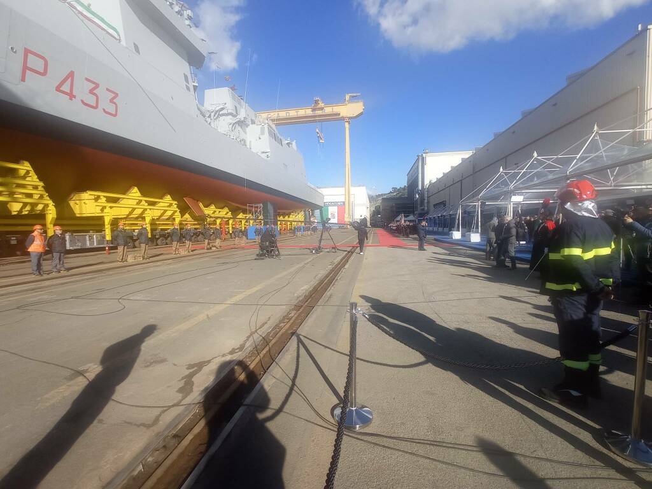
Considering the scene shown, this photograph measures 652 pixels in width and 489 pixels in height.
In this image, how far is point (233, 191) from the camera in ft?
76.1

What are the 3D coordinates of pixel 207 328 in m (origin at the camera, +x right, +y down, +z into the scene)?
(-1.72, 1.21, 4.48)

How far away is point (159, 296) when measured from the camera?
21.2 ft

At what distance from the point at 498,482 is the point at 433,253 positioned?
1282 centimetres

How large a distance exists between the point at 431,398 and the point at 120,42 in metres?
16.8

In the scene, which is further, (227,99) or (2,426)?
(227,99)

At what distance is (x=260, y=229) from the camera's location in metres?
23.5

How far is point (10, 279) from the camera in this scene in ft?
28.2

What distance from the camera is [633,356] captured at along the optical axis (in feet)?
10.9

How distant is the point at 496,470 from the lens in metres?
1.87

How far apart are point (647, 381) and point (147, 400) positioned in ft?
14.6

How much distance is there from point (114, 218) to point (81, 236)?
2.44 m

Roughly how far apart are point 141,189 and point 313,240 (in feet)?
45.0

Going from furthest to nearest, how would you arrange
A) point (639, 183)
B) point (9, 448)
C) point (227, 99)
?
point (227, 99) → point (639, 183) → point (9, 448)

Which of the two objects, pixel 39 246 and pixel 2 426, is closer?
pixel 2 426

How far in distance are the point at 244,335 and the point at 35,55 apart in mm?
10639

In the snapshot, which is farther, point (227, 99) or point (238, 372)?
point (227, 99)

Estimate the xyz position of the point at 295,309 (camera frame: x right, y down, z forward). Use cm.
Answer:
(-53, 113, 543)

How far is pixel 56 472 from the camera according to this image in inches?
74.5

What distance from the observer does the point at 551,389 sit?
2.65 metres

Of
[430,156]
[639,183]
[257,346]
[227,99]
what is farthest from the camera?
[430,156]

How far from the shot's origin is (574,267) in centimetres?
241

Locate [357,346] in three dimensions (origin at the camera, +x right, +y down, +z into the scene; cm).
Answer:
(39, 126, 383)
